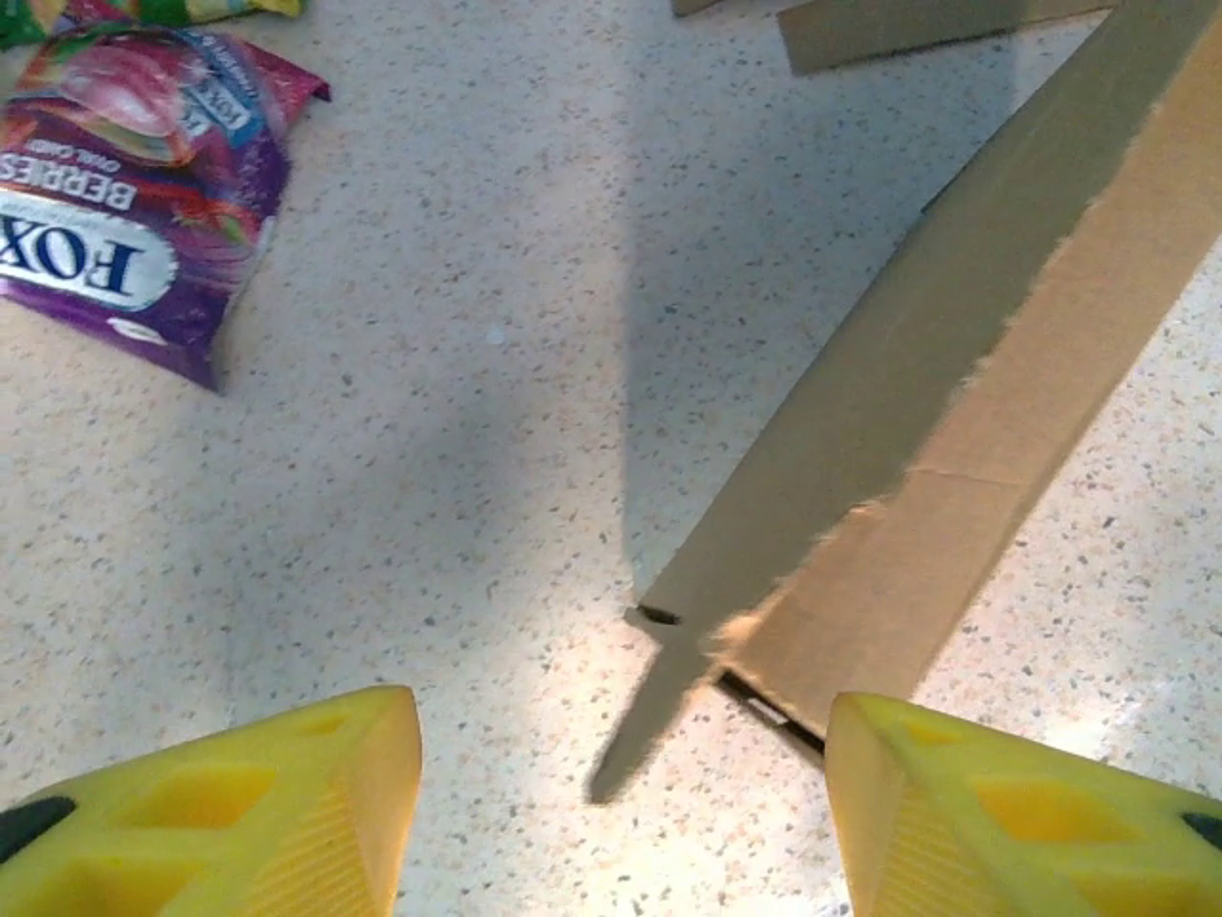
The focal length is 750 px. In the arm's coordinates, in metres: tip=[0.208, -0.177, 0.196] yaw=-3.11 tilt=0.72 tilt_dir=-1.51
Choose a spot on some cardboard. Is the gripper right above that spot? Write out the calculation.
Cardboard: pixel (867, 581)
Spot straight below the gripper: (636, 677)
Offset right in the image ≈ 0.047 m
Offset up in the image ≈ 0.024 m
Image right, in the arm's axes = (cos(yaw), sin(yaw)) = (cos(-3.11), sin(-3.11)) = (-1.000, -0.032)
Image up, in the arm's axes = (-sin(yaw), cos(yaw)) = (0.032, -1.000)
Move = offset right × image right + offset up × image up = 0.047 × (-1.000, -0.032) + 0.024 × (0.032, -1.000) = (-0.046, -0.026) m
Target = tip + move = (0.208, -0.177) + (-0.046, -0.026) = (0.162, -0.203) m
Length of the move = √((-0.046)² + (-0.026)²) = 0.053 m
Lined up (within 0.02 m)? 0.053 ≥ 0.02, so no
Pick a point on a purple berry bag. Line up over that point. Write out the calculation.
Purple berry bag: pixel (142, 134)
Spot straight below the gripper: (636, 677)
Offset right in the image ≈ -0.199 m
Offset up in the image ≈ 0.210 m
Image right, in the arm's axes = (cos(yaw), sin(yaw)) = (cos(-3.11), sin(-3.11)) = (-1.000, -0.032)
Image up, in the arm's axes = (-sin(yaw), cos(yaw)) = (0.032, -1.000)
Move = offset right × image right + offset up × image up = -0.199 × (-1.000, -0.032) + 0.210 × (0.032, -1.000) = (0.206, -0.204) m
Target = tip + move = (0.208, -0.177) + (0.206, -0.204) = (0.414, -0.381) m
Length of the move = √(0.206² + (-0.204)²) = 0.290 m
Already lined up (within 0.02 m)? 0.290 ≥ 0.02, so no
